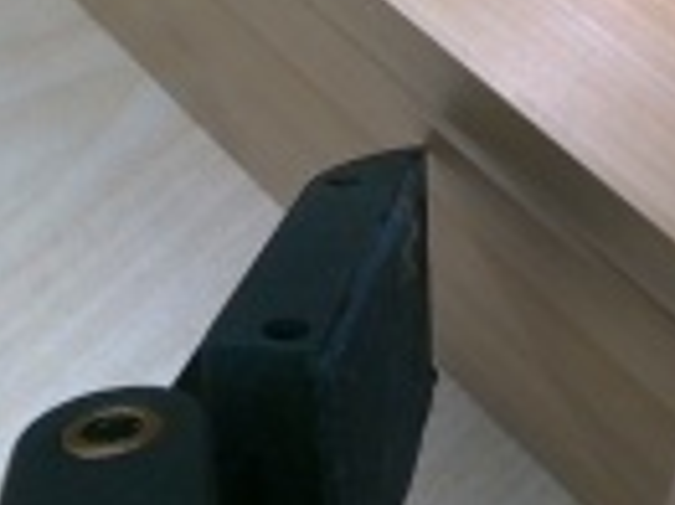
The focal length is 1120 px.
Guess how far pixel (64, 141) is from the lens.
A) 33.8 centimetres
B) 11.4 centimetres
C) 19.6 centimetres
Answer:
C) 19.6 centimetres
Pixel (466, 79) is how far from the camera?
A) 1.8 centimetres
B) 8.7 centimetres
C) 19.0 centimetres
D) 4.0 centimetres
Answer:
B) 8.7 centimetres
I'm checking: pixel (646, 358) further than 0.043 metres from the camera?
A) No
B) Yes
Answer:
B) Yes
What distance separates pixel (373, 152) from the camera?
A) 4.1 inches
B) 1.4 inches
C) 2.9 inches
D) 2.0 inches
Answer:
A) 4.1 inches
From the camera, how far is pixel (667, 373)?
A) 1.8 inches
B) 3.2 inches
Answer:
B) 3.2 inches
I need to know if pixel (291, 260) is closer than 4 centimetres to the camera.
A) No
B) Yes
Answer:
A) No
